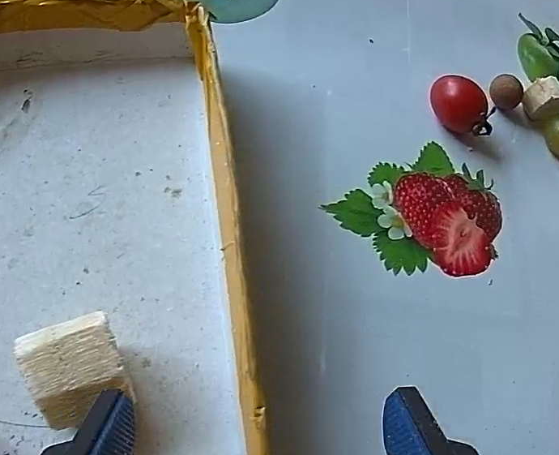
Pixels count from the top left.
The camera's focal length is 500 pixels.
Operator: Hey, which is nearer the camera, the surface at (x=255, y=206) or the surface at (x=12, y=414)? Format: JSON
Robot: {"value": "surface at (x=12, y=414)"}
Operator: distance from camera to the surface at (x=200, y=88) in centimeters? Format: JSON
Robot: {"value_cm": 23.8}
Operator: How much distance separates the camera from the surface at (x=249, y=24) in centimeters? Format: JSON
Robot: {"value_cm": 27.0}
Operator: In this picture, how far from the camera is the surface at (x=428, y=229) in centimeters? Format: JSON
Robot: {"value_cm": 23.0}
